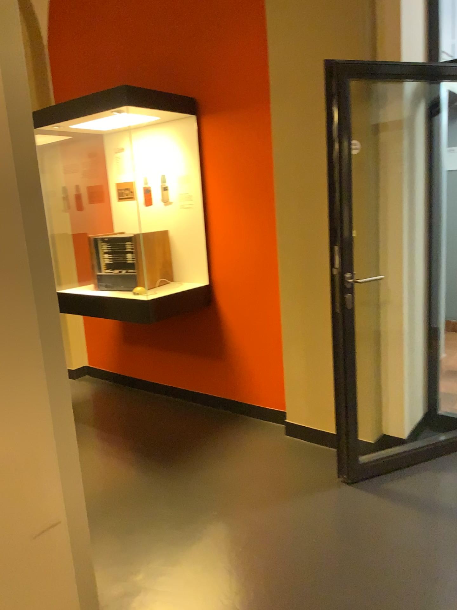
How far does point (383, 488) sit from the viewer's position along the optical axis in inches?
98.5

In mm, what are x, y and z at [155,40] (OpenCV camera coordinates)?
(-483, -1710, 3357)

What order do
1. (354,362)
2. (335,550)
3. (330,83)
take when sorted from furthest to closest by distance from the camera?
(354,362), (330,83), (335,550)

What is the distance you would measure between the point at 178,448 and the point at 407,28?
2572 millimetres

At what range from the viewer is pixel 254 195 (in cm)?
309

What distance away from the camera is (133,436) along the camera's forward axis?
3.24 meters

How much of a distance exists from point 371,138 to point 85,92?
7.58 feet

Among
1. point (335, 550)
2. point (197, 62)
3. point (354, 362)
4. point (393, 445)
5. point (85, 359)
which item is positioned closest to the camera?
point (335, 550)

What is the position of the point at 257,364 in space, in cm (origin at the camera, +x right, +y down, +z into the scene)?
(20, 44, 334)

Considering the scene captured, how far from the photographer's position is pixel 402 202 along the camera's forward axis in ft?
8.63

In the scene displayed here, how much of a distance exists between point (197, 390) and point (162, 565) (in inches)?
67.1

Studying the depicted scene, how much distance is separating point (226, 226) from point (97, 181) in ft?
4.30

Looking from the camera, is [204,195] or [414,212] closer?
[414,212]

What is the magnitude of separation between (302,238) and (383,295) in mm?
538

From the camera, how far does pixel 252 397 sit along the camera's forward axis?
3436 millimetres

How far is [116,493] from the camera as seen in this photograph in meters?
2.58

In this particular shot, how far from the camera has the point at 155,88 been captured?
337 cm

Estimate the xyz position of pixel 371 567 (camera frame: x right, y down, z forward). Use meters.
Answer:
(0.56, 1.05, 1.98)

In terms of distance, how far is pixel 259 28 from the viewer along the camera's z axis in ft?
9.32

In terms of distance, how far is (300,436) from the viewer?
3.06m

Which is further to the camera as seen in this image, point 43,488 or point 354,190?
point 354,190

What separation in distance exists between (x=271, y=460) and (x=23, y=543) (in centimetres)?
200
